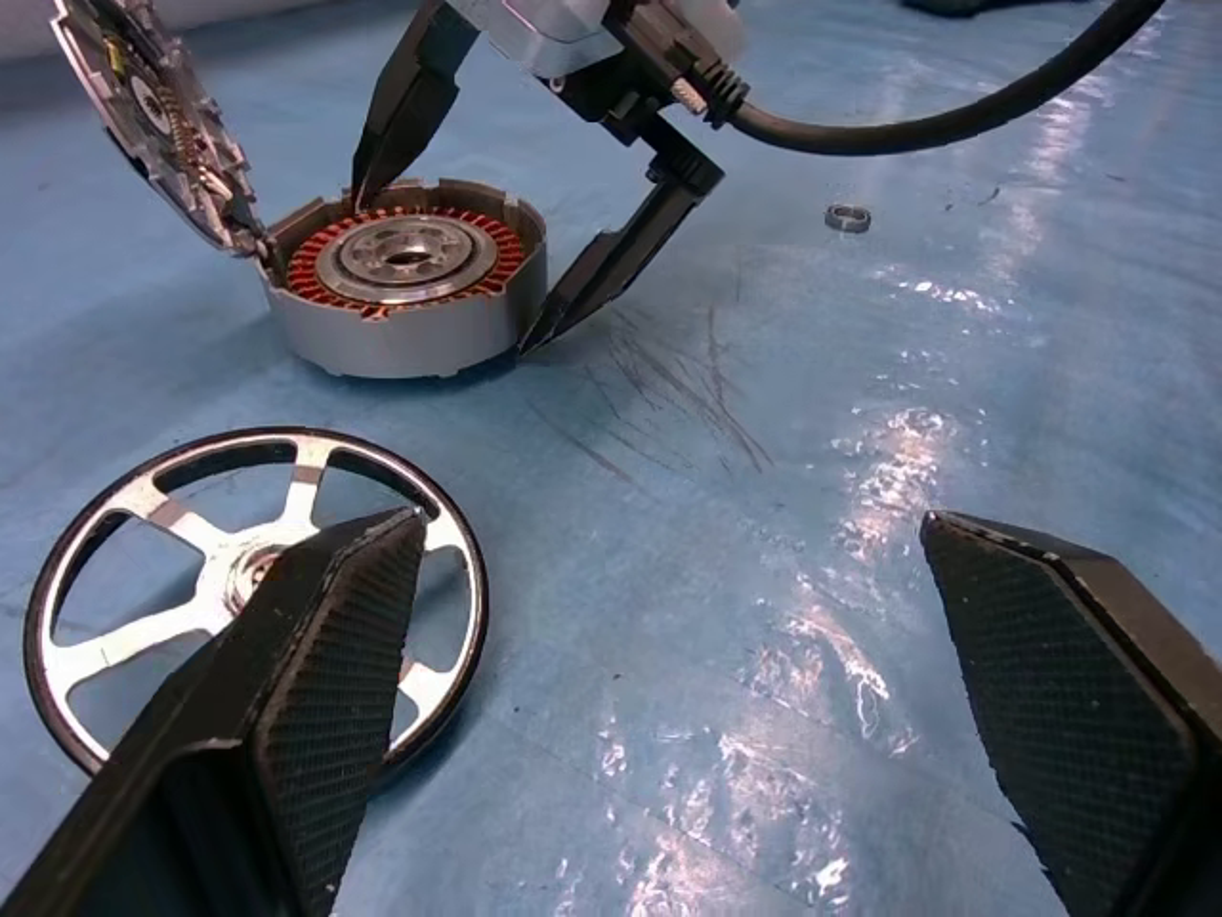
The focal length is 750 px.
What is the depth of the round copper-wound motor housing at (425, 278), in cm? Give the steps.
Physical size ~ 8.7 cm
Opposite edges: (264, 286), (545, 273)
Size in the image = sqrt((545 - 264)**2 + (286 - 273)**2) = 281 px
Distance from the camera = focal length * physical size / size in the image = 750 * 8.7 / 281 = 23.2 cm
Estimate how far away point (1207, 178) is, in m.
0.40
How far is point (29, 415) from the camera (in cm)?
22.6
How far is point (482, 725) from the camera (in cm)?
15.6
